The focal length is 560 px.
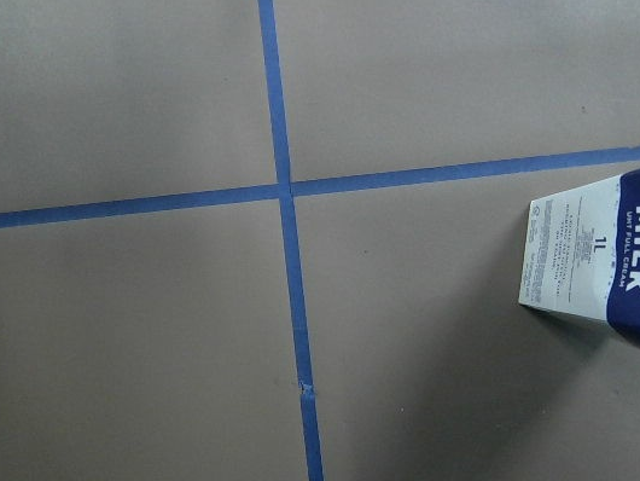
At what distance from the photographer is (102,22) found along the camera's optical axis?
0.377m

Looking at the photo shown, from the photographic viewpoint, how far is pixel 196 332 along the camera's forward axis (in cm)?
37.3

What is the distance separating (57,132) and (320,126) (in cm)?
17.5

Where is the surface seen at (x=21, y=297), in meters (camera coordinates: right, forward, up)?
(-0.199, 0.372, -0.038)

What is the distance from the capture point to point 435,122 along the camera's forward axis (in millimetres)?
378

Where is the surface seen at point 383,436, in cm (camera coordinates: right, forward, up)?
(4.2, 37.2, -13.1)

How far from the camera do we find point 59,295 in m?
0.372

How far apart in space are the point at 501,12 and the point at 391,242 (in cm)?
17.1

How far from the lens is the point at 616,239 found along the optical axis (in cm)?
26.6

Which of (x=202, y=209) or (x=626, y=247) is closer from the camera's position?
(x=626, y=247)

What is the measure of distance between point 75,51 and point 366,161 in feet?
0.681

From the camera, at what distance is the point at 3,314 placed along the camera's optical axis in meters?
0.372

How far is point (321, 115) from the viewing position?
0.377 m

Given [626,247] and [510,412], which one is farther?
[510,412]

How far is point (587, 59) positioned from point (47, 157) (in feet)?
1.203

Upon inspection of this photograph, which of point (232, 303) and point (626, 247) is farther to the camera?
point (232, 303)

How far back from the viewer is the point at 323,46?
0.378m

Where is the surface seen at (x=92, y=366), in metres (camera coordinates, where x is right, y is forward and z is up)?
(-0.151, 0.371, -0.084)

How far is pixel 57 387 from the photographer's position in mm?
371

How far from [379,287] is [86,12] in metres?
0.268

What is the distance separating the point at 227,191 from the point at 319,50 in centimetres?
11.3
